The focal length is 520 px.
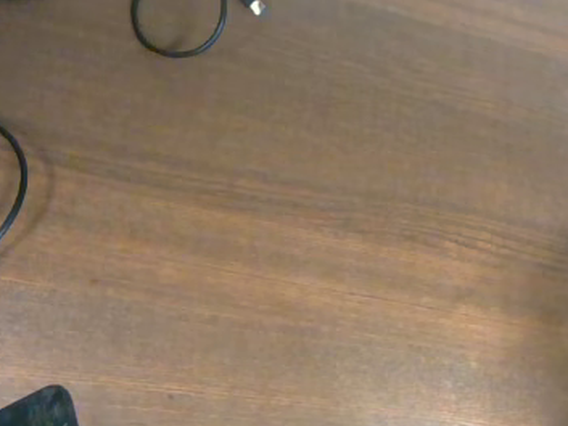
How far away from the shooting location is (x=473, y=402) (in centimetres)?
48.0

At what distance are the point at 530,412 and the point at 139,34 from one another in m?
0.541

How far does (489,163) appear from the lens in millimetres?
562

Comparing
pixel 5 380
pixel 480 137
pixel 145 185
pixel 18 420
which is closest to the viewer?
pixel 18 420

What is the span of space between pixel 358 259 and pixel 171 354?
7.58 inches

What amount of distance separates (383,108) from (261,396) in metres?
0.321

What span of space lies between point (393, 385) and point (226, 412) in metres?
0.154

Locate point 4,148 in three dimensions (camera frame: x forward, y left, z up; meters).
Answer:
(0.495, 0.248, 0.057)

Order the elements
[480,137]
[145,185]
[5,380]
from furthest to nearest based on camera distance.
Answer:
[480,137]
[145,185]
[5,380]

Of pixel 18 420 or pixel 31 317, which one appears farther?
pixel 31 317

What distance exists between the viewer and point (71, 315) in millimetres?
459

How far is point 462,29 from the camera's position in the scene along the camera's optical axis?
24.03 inches

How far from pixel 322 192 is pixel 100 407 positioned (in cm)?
27.6

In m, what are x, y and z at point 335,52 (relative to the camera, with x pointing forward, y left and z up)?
(0.576, -0.058, 0.175)

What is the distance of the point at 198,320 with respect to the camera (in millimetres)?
471

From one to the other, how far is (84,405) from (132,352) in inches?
2.16

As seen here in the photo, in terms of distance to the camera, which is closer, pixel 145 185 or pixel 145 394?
pixel 145 394

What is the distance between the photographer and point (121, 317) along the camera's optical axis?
0.463 m

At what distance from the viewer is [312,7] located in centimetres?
59.0

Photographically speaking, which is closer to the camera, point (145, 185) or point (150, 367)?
point (150, 367)

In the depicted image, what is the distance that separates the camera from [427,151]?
1.819ft

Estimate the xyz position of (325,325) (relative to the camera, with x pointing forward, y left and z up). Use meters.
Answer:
(0.484, -0.040, -0.106)

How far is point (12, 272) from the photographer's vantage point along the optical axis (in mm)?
464
